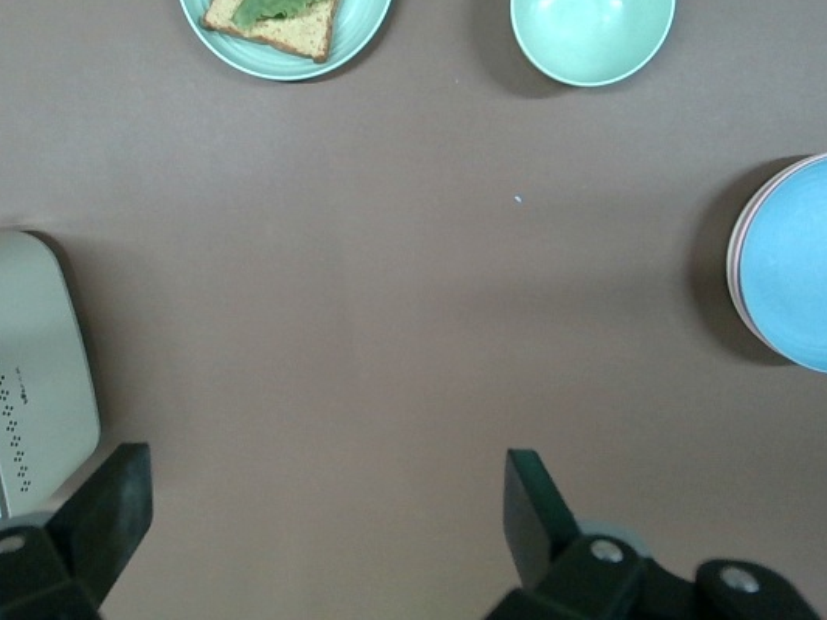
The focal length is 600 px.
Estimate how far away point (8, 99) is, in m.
0.58
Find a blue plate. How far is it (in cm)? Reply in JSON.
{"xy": [812, 265], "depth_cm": 55.2}
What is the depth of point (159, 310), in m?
0.61
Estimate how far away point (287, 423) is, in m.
0.62
